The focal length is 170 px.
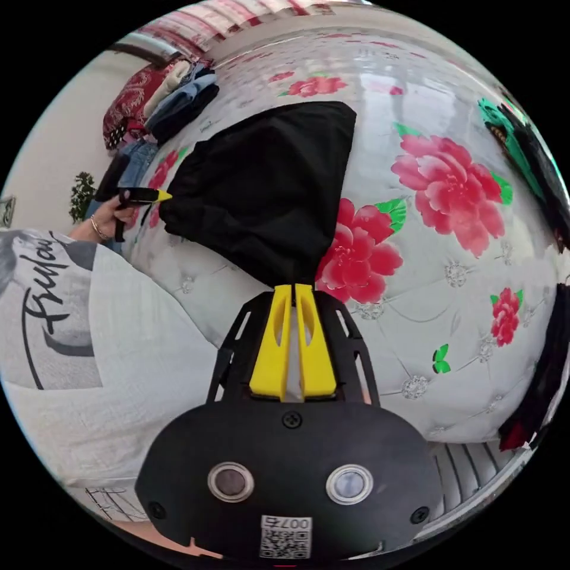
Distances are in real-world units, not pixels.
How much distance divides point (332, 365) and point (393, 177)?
0.774ft

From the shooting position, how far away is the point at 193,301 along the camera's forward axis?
0.885 feet

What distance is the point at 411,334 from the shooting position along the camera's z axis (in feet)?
0.509

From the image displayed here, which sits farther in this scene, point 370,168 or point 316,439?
point 370,168

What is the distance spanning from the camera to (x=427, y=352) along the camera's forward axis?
14.5 cm

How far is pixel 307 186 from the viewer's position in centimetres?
17.8

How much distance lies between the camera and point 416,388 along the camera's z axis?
144 millimetres

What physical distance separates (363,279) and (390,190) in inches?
4.76

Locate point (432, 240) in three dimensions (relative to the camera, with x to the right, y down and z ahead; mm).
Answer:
(171, -62, 147)

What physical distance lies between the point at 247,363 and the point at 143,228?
578mm

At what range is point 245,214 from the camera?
21.6 cm

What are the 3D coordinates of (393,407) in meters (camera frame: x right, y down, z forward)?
(0.134, 0.143, 0.154)

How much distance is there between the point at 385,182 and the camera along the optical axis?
6.48 inches

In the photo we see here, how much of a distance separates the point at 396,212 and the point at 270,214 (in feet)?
0.521

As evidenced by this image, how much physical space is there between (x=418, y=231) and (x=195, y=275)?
0.340m

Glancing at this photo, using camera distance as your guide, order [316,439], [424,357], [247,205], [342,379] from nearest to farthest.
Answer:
[316,439] < [342,379] < [424,357] < [247,205]

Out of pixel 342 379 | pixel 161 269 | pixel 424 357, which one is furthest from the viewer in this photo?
pixel 161 269

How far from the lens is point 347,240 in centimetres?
18.6

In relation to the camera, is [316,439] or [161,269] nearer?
[316,439]

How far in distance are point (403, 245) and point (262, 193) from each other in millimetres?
189

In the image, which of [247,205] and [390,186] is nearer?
[390,186]

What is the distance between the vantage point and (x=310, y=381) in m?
0.061

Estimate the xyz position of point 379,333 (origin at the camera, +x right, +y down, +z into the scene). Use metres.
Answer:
(0.104, 0.046, 0.170)
